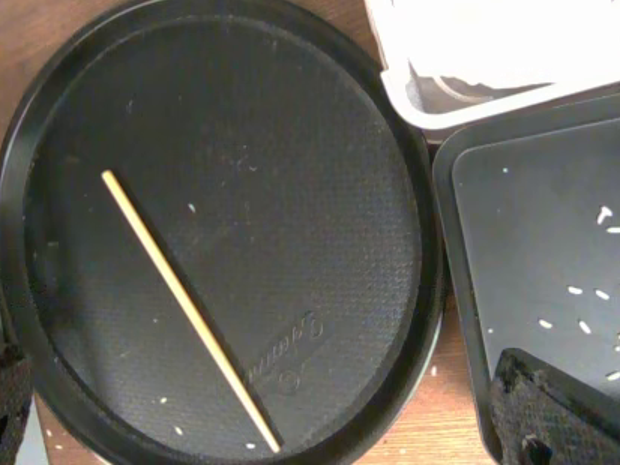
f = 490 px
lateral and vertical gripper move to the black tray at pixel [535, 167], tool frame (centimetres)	right by 15 / down by 3
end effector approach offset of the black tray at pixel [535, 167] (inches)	7
